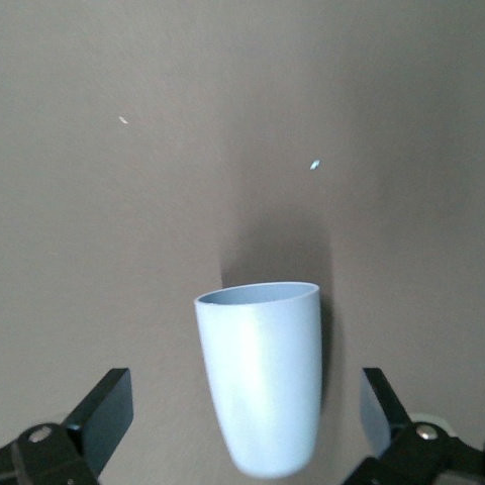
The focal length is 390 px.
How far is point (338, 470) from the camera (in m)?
0.276
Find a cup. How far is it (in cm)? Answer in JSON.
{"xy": [260, 335], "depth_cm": 21.7}
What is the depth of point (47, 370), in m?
0.291
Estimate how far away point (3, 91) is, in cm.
30.5
